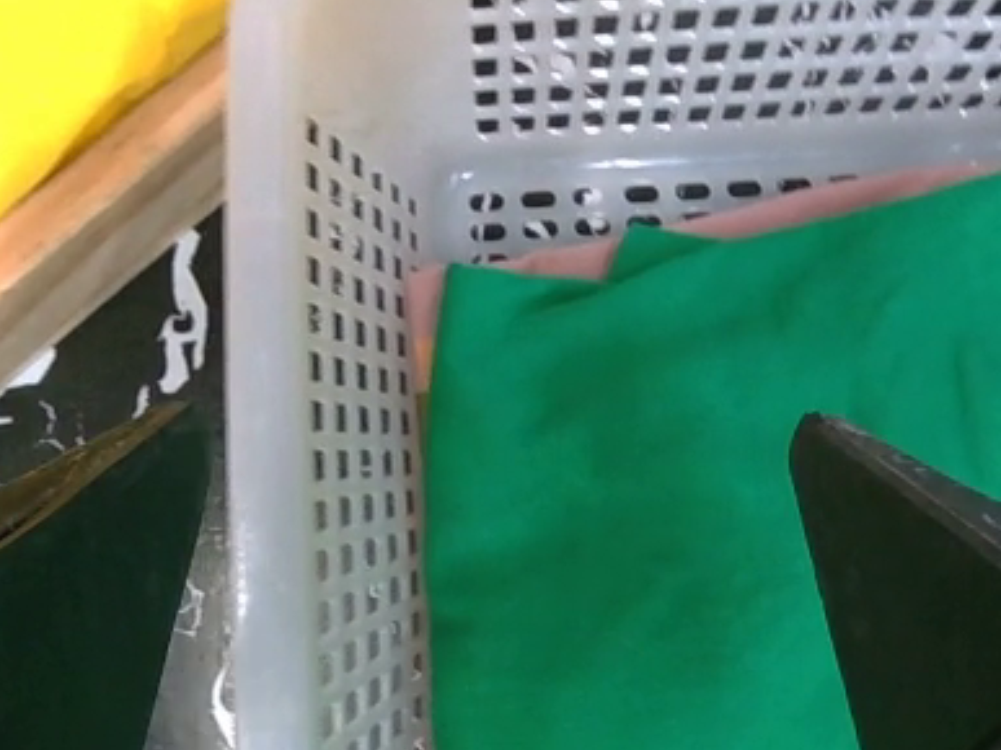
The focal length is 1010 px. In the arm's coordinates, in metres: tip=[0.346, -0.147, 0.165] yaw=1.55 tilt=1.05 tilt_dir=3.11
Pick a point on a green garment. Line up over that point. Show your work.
Green garment: pixel (622, 544)
Going straight down, the gripper lands at: (495, 460)
Error right in the image ≈ 0.029 m
Error up in the image ≈ -0.018 m
Image right, in the arm's axes = (cos(yaw), sin(yaw)) = (cos(1.55), sin(1.55)) = (0.021, 1.000)
Image up, in the arm's axes = (-sin(yaw), cos(yaw)) = (-1.000, 0.021)
Move = error right × image right + error up × image up = 0.029 × (0.021, 1.000) + (-0.018) × (-1.000, 0.021) = (0.019, 0.029) m
Target = tip + move = (0.346, -0.147) + (0.019, 0.029) = (0.365, -0.118) m
Length of the move = √(0.019² + 0.029²) = 0.035 m
Lined up to begin with (within 0.02 m)? 0.035 ≥ 0.02, so no
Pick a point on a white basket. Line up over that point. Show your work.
White basket: pixel (547, 42)
Going straight down, the gripper lands at: (495, 460)
Error right in the image ≈ 0.012 m
Error up in the image ≈ 0.107 m
Image right, in the arm's axes = (cos(yaw), sin(yaw)) = (cos(1.55), sin(1.55)) = (0.021, 1.000)
Image up, in the arm's axes = (-sin(yaw), cos(yaw)) = (-1.000, 0.021)
Move = error right × image right + error up × image up = 0.012 × (0.021, 1.000) + 0.107 × (-1.000, 0.021) = (-0.107, 0.014) m
Target = tip + move = (0.346, -0.147) + (-0.107, 0.014) = (0.239, -0.133) m
Length of the move = √((-0.107)² + 0.014²) = 0.108 m
Lined up to begin with (within 0.02 m)? 0.108 ≥ 0.02, so no
